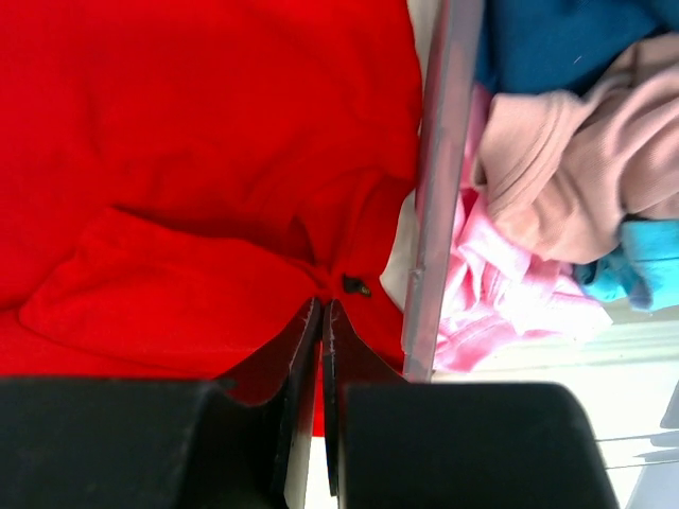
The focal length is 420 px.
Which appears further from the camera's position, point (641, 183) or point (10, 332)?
point (10, 332)

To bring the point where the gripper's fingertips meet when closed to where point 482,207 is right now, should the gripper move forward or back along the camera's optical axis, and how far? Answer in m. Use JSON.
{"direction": "forward", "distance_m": 0.045}

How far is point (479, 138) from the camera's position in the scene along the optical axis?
175 mm

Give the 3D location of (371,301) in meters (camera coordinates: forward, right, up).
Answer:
(0.260, 0.020, -0.025)

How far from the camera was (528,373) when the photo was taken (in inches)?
11.95

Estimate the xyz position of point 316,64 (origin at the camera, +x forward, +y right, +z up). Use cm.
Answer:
(20.3, -1.1, 9.7)

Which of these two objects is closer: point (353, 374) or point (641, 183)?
point (353, 374)

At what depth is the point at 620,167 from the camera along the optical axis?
0.15m

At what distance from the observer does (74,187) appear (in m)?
0.21

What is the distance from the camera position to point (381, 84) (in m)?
0.21

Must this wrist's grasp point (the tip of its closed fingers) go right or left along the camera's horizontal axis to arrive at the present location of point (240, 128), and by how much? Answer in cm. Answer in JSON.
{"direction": "left", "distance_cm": 4.4}

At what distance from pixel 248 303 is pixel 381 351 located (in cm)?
9.4

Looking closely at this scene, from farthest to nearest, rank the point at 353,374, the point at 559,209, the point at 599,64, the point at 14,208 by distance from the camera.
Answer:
the point at 14,208 → the point at 559,209 → the point at 599,64 → the point at 353,374

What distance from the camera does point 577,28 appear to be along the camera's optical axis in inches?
5.71

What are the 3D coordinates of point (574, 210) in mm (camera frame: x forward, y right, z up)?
(181, 103, 22)

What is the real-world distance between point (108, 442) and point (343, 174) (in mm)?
206

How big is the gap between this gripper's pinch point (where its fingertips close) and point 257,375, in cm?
7.2

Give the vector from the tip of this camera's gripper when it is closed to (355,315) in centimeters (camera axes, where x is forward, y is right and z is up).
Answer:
(11.2, 1.6, -1.8)

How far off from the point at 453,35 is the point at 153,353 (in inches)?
8.88

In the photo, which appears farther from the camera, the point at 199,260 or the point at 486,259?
the point at 199,260

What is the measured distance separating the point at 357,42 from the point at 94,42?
121 millimetres

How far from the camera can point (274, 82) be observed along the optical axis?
0.671ft

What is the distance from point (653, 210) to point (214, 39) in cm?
20.6

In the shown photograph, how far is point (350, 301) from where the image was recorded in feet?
0.84

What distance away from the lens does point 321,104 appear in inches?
8.31

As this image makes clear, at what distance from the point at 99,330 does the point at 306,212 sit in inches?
5.37

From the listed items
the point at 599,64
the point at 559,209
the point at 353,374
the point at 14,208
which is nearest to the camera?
the point at 353,374
